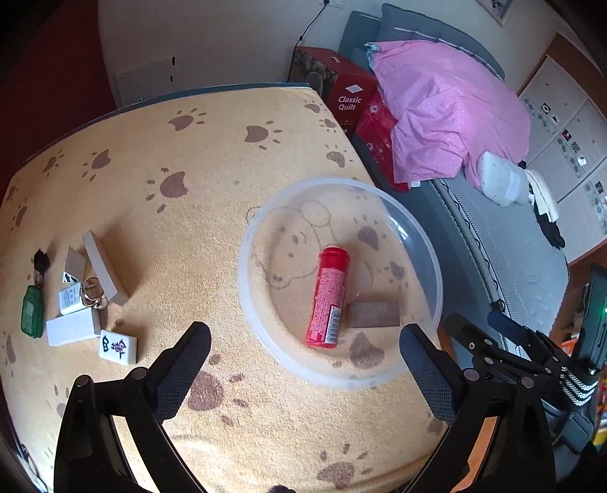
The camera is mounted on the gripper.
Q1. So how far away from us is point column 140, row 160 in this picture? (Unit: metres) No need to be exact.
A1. Roughly 0.25 metres from the viewpoint.

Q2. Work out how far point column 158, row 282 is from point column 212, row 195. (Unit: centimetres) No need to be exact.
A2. Roughly 12 centimetres in a straight line.

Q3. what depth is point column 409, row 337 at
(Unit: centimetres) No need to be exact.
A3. Its depth is about 10 centimetres.

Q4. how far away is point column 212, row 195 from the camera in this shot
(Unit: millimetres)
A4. About 257 millimetres from the camera.

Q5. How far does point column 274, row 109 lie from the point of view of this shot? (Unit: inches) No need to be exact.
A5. The camera is 14 inches from point column 274, row 109.

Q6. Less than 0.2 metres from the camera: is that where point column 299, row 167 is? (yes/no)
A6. No

